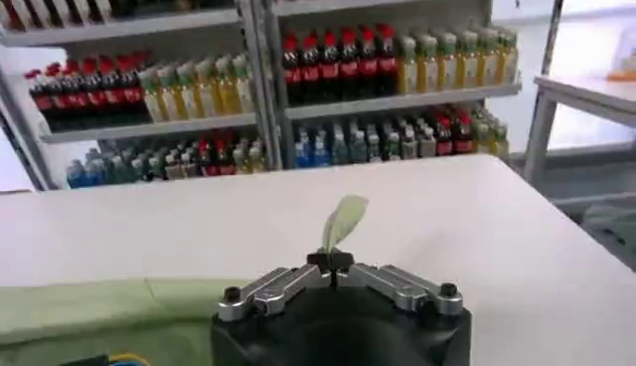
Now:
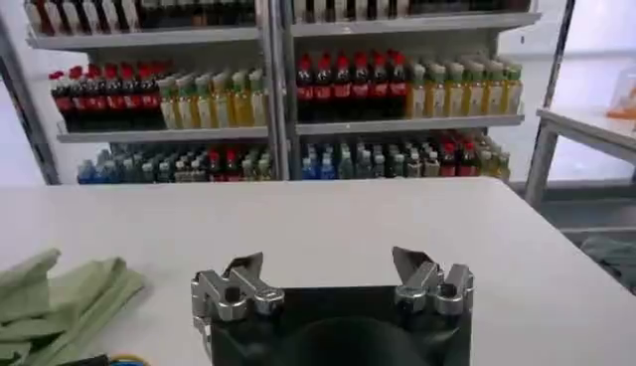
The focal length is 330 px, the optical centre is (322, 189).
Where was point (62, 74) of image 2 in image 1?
[38, 72]
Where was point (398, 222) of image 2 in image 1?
[392, 208]
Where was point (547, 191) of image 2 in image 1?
[547, 161]
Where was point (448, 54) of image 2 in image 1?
[440, 24]
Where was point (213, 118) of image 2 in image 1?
[199, 108]
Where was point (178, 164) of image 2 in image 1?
[168, 158]
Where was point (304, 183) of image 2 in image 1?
[297, 172]
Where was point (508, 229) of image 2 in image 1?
[508, 208]
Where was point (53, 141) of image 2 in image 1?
[39, 142]
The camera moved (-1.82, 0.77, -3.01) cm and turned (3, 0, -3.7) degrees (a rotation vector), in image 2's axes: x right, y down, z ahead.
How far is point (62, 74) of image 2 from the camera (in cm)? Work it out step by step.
Same point in image 1: (38, 72)
Lens distortion: small
Corrected for the turn = (38, 72) rotated by (-3, 0, 3.7) degrees = (51, 73)
Parallax in x = 51 - 62 = -11 px
Pixels from centre = 51 - 322 = -271 px
Depth = (focal length * move right - pixels from centre * move ahead) / parallax = (330 * (-1.82) - (-271) * (-3.01)) / (-11) = (-600.6 - 815.71) / (-11) = -1416.31 / (-11) = 128.8 cm
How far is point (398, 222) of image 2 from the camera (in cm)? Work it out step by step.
Same point in image 1: (392, 208)
Lens distortion: small
Corrected for the turn = (392, 208) rotated by (-3, 0, 3.7) degrees = (390, 230)
Parallax in x = 390 - 398 = -8 px, too small to triangulate
Estimated depth ~ 48.1 cm
